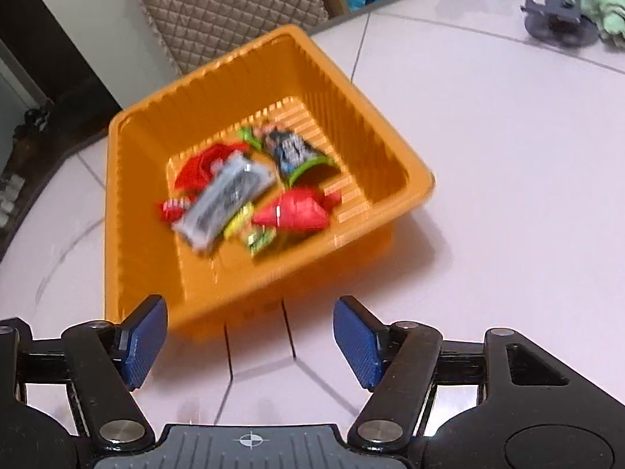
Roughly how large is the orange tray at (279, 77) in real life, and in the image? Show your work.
True span ≈ 21.6 cm
Edge pixels: (105, 255), (382, 117)
Span in the image = sqrt((382 - 105)^2 + (255 - 117)^2) = 309 px
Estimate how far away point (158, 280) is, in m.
0.32
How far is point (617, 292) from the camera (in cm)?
19.2
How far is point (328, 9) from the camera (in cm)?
106.6
